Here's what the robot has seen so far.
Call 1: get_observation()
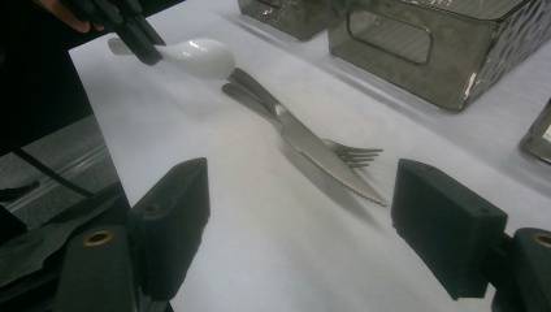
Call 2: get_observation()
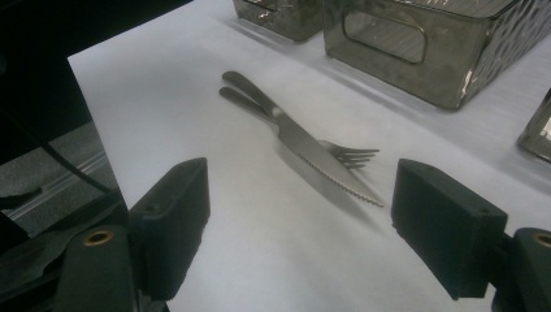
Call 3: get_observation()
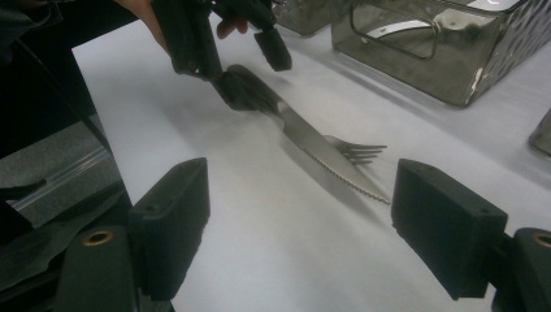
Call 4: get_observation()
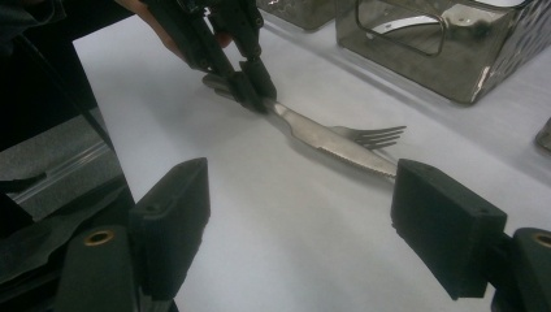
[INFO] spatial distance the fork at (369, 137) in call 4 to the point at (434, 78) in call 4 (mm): 72
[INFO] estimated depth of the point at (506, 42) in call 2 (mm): 201
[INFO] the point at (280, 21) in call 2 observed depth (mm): 337
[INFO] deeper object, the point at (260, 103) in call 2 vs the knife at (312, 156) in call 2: point at (260, 103) in call 2
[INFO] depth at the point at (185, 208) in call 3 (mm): 77
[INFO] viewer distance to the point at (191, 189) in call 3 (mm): 82
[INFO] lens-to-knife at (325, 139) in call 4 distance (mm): 210
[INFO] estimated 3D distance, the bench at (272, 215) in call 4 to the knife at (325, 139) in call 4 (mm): 68
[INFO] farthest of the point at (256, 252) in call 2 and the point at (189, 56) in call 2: point at (189, 56) in call 2
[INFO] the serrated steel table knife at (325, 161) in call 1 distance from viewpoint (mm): 198
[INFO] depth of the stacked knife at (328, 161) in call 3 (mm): 193
